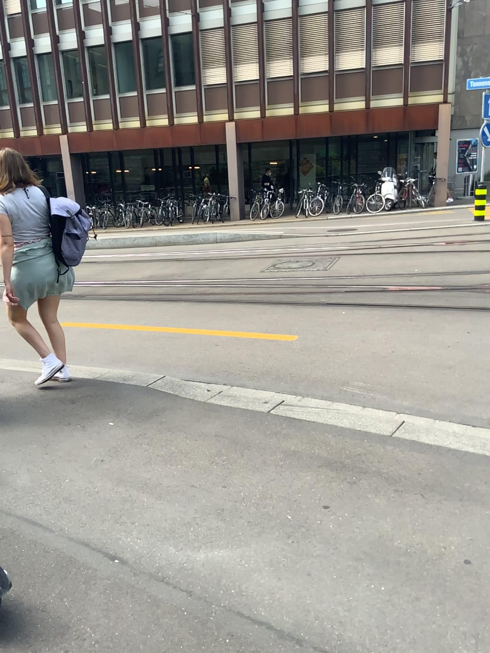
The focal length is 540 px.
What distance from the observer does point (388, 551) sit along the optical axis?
206cm

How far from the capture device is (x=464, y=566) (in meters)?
1.95

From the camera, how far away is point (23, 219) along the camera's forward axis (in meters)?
3.66

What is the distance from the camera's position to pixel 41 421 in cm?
340

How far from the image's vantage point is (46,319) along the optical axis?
4129 millimetres

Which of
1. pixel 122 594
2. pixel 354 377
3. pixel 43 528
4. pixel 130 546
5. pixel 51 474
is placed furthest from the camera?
pixel 354 377

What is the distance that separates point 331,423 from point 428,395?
779 mm

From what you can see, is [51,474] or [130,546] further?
[51,474]

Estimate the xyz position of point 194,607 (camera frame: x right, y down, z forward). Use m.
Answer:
(-0.17, 0.98, 1.84)

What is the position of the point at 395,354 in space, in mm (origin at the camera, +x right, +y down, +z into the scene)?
(1204, 280, 4297)

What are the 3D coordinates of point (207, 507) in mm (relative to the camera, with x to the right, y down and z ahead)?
(-165, 837, 2406)

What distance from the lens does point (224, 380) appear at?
4.04 m

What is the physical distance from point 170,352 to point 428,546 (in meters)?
3.19

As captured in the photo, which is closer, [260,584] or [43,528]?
[260,584]

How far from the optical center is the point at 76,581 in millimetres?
1993

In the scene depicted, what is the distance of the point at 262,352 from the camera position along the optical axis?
15.3 ft

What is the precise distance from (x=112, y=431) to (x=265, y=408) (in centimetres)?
96

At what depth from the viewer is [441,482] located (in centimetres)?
249

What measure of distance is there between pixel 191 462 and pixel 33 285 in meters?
1.84

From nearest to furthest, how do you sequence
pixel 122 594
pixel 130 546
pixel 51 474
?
pixel 122 594
pixel 130 546
pixel 51 474

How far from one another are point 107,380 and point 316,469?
2.00 meters

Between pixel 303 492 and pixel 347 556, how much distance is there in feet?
1.51

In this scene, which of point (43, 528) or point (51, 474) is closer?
point (43, 528)
